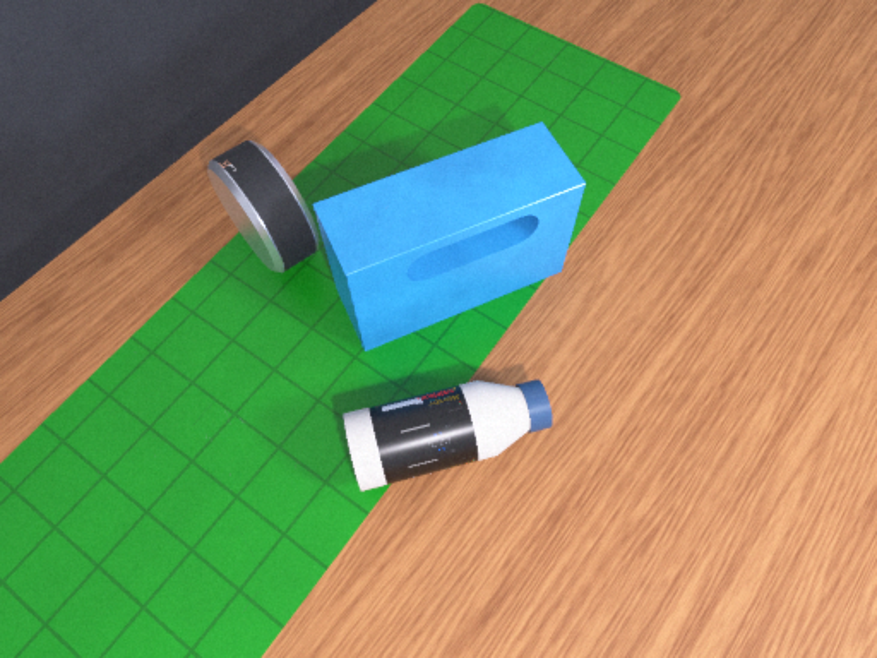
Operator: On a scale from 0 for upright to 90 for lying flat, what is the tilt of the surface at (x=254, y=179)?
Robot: 75 deg.
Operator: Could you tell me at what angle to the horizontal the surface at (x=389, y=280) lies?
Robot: 90 deg.
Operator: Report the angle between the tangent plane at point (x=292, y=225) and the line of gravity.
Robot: 26 deg.
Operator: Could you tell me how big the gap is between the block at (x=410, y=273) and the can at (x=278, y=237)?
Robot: 16 millimetres.
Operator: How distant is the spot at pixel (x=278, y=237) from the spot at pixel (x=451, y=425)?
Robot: 160 millimetres.
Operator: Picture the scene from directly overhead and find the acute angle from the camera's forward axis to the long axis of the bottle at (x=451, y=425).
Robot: 77 deg.
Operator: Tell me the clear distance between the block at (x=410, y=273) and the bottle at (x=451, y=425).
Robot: 50 millimetres.
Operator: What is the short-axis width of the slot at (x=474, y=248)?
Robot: 27 millimetres.
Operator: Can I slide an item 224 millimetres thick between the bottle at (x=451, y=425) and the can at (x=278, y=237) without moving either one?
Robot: No.
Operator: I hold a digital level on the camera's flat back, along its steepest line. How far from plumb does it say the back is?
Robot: 62 deg.
